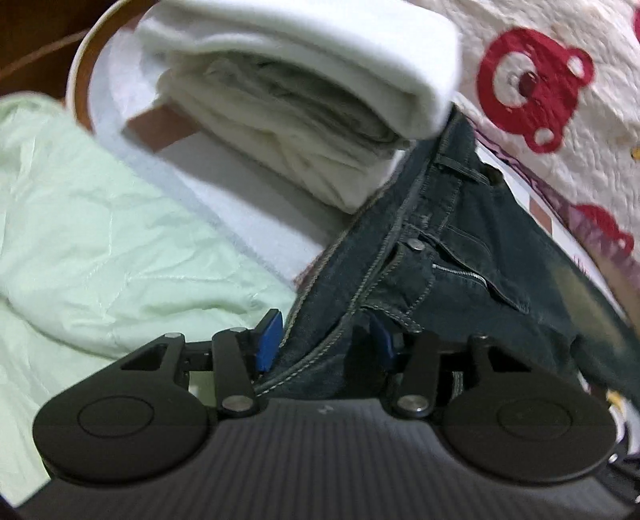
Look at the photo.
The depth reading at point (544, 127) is 41 centimeters.
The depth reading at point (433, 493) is 4 centimeters.
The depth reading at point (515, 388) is 6 centimeters.
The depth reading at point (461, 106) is 49 centimeters.
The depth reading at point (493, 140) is 49 centimeters.
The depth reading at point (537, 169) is 46 centimeters.
